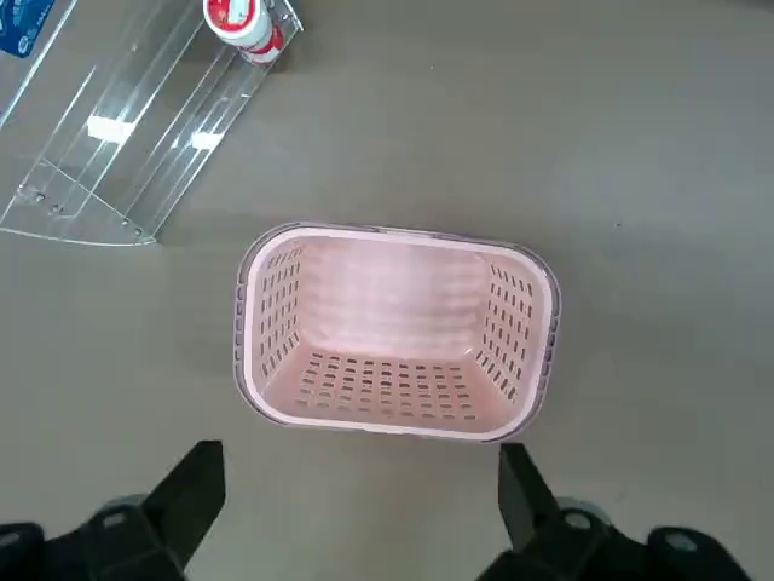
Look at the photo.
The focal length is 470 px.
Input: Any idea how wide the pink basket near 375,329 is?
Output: 7.8 in
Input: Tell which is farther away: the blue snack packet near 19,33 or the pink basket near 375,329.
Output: The pink basket
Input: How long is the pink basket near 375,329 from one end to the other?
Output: 11.6 in
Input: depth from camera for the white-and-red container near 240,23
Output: 16.8 in
